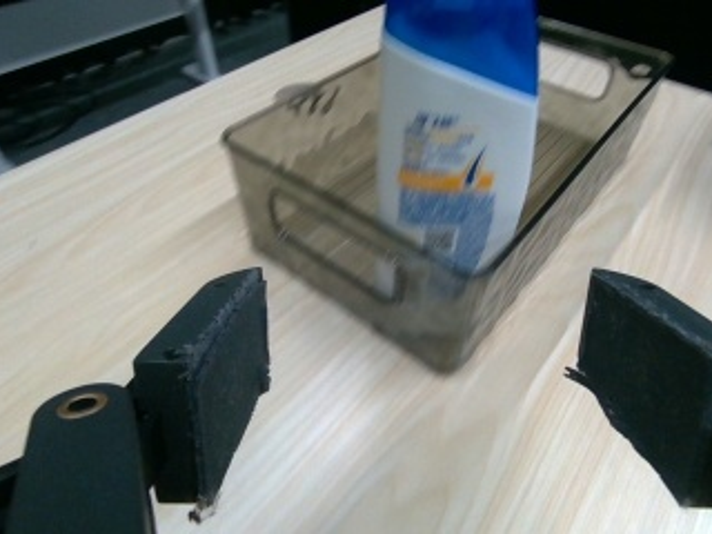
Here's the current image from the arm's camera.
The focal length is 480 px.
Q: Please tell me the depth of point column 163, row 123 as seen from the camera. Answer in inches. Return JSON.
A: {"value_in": 15.7}
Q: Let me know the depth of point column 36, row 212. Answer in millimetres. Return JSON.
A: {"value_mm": 328}
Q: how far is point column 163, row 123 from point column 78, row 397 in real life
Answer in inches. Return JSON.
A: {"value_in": 14.9}
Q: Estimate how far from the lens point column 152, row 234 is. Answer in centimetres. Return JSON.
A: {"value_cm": 31.3}
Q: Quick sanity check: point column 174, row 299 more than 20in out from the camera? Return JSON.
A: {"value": false}
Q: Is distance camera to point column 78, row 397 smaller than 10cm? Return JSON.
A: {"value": true}
